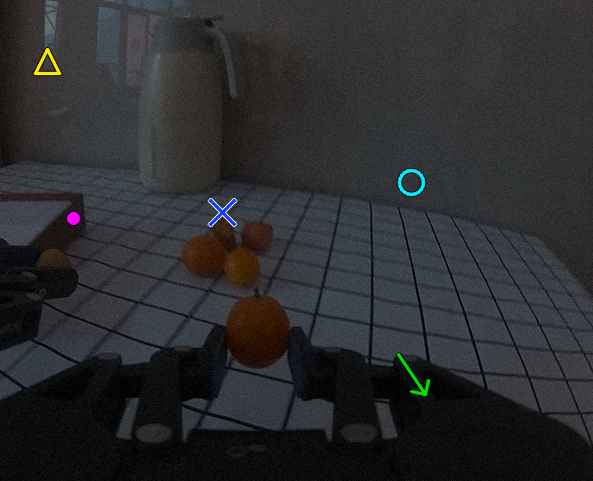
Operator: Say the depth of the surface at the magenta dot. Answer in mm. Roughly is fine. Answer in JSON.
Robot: {"answer_mm": 338}
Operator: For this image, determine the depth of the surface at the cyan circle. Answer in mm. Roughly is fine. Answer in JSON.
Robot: {"answer_mm": 556}
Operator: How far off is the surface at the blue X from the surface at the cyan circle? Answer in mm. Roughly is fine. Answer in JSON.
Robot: {"answer_mm": 311}
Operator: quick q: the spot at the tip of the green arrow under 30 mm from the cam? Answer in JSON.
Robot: {"answer": false}
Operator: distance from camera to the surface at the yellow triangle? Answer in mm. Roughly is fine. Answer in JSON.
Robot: {"answer_mm": 566}
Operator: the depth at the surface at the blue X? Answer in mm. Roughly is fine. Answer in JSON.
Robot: {"answer_mm": 463}
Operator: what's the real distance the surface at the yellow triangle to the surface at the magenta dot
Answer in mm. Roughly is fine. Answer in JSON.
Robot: {"answer_mm": 549}
